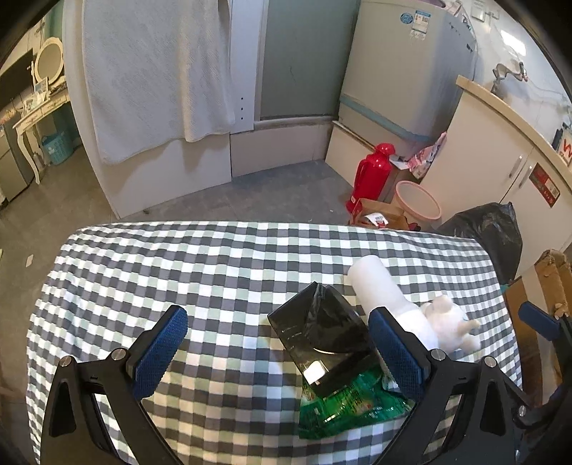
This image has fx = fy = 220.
Please determine whether the green snack packet at <350, 404> is closer to the camera than the checked tablecloth at <215, 272>.
Yes
Quick one: the dark translucent box at <322, 336> or the spot at pixel <188, 81>, which is farther out from the camera? Tell me briefly.
Looks like the spot at pixel <188, 81>.
Between the green snack packet at <350, 404> and the dark translucent box at <322, 336>, how far is it? Tell me briefly.
Straight line: 0.054m.
